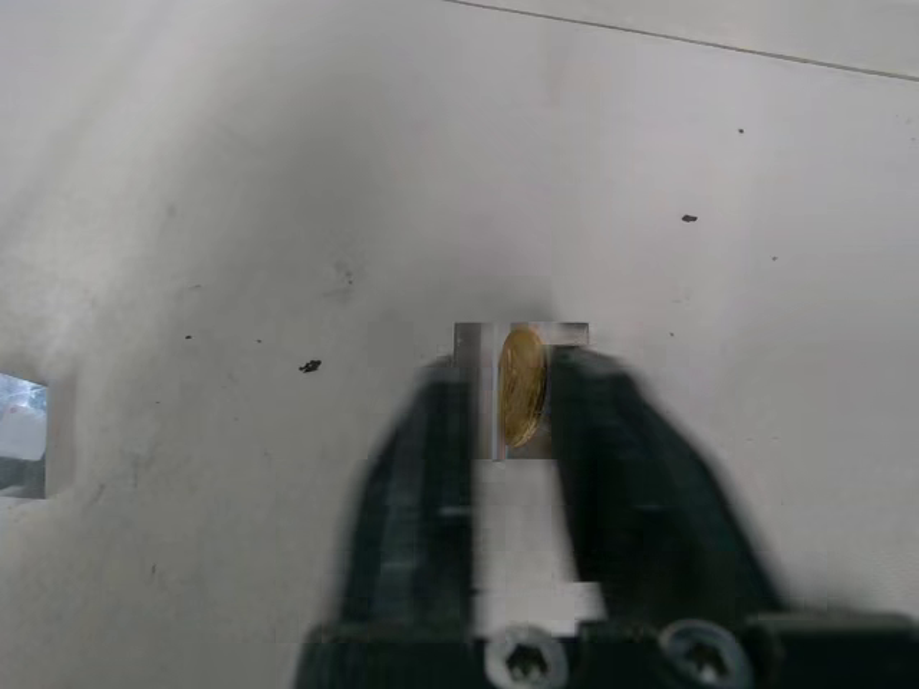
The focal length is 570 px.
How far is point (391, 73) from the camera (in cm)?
17.0
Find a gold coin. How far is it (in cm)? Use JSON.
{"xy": [521, 366], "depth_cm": 10.2}
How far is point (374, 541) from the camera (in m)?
0.06
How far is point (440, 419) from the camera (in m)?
0.08
